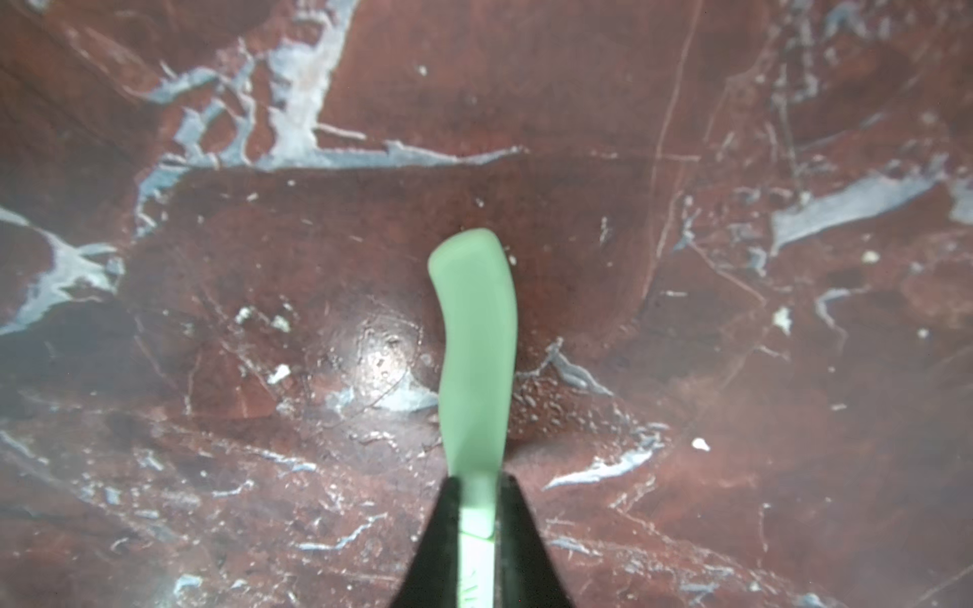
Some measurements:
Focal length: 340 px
**Report the green knife @ <476, 342>'s offset above or below the gripper's aim line in the tool frame. Report lengths in meters.**
0.039 m up

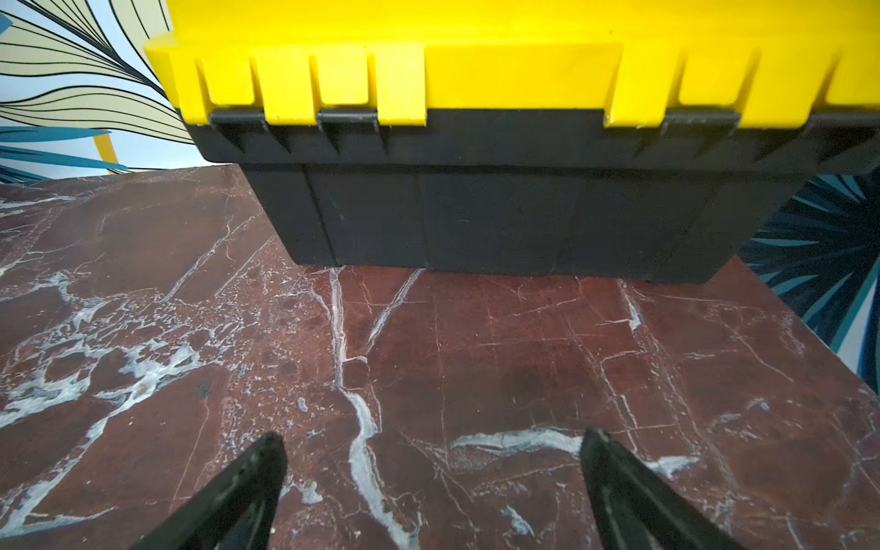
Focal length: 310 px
**Report the yellow toolbox @ <475, 71>'s offset above or below the gripper's aim line in the tool frame. Report lengths in meters.**
0.100 m up

